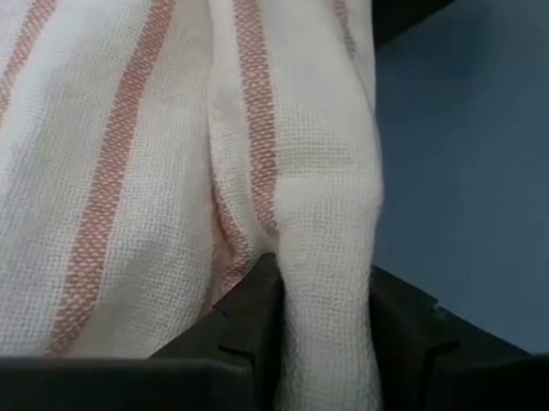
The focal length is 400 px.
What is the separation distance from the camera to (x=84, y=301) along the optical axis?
8.9cm

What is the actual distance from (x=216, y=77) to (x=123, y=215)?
0.044 meters

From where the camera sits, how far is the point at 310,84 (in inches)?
3.94

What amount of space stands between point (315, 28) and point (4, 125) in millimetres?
83

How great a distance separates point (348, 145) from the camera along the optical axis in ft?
0.313

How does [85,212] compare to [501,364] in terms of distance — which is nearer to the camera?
[501,364]

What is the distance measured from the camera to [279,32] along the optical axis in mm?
104

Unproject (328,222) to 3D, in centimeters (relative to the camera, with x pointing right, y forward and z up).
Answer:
(1.2, 9.0, -0.4)

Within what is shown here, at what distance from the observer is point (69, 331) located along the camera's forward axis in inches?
3.46

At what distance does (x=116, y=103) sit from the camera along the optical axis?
0.346 feet

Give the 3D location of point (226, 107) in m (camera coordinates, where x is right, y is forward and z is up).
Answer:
(-0.013, 0.104, 0.026)

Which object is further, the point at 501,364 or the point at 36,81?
the point at 36,81

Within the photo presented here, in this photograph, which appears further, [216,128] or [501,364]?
[216,128]

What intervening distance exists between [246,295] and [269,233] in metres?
0.020

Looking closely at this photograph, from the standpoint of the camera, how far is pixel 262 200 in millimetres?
96

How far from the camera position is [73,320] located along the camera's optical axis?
3.48 inches

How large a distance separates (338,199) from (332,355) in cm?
3.4

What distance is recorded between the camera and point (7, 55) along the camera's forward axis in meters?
0.107

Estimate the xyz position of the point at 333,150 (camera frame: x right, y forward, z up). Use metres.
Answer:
(0.014, 0.095, 0.013)

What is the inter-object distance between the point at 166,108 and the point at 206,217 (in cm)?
3.2
